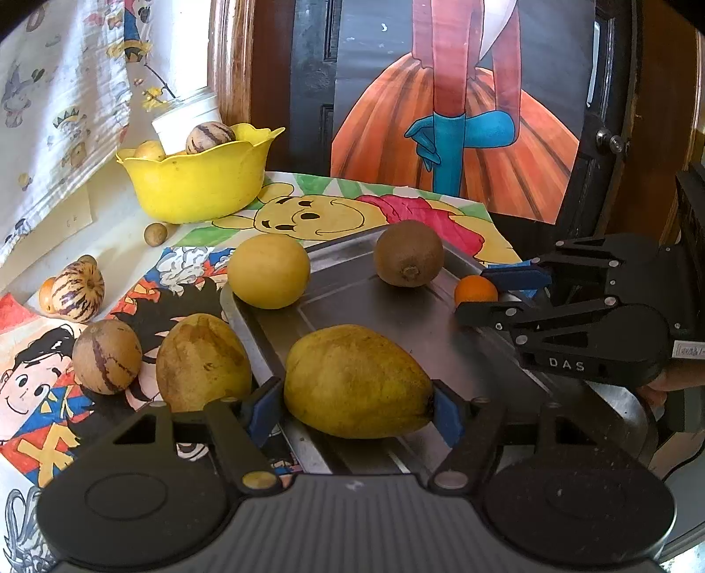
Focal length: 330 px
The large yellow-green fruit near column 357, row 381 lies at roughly 13.1 centimetres from the camera.
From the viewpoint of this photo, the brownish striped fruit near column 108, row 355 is 14.7 centimetres away.
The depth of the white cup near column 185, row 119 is 27.7 centimetres.
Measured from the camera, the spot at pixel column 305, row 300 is 25.1 centimetres away.
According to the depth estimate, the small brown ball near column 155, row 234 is 30.7 centimetres from the camera.
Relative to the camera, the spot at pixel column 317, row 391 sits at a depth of 13.3 centimetres.
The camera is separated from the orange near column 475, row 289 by 22.5 centimetres.
